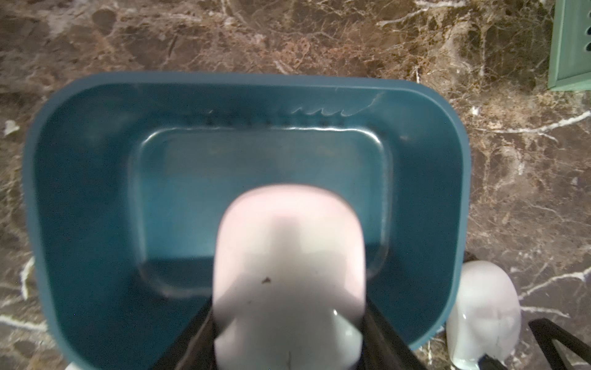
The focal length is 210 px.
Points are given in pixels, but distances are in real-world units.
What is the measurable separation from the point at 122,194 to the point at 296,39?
17.5 cm

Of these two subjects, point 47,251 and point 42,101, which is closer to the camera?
point 47,251

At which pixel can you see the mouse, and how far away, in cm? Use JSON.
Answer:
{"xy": [288, 249], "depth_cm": 7.0}

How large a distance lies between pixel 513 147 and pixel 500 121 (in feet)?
0.094

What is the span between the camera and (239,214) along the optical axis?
7.1 cm

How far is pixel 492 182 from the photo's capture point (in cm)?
20.1

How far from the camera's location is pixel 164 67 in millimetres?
159

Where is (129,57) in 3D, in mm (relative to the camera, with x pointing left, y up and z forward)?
(120, 90, 156)

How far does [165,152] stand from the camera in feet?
0.535

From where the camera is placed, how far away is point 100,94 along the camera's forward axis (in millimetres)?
109

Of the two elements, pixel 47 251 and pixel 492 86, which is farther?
pixel 492 86

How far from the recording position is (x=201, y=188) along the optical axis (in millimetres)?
168

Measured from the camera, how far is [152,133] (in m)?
0.160

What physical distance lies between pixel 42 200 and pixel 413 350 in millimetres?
174

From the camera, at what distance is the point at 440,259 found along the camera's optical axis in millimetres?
140

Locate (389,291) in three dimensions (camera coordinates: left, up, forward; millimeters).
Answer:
(-88, -87, 180)

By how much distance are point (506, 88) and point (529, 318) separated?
0.234 m

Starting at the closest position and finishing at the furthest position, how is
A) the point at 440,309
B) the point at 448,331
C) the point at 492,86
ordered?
the point at 440,309, the point at 492,86, the point at 448,331
